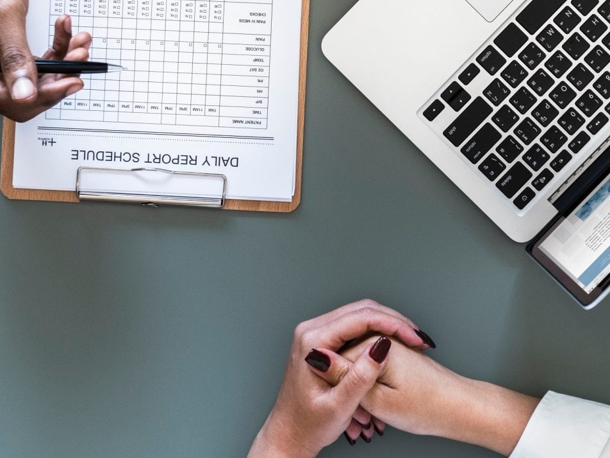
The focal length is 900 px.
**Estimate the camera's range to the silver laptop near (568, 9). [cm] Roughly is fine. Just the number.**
68

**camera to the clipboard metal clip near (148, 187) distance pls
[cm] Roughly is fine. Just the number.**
70

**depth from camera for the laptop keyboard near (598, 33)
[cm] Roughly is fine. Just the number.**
68

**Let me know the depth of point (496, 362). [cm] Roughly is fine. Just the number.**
70

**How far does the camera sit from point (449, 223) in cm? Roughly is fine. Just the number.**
70

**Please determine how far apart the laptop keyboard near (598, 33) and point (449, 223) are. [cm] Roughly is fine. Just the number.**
18

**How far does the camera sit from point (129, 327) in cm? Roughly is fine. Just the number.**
71

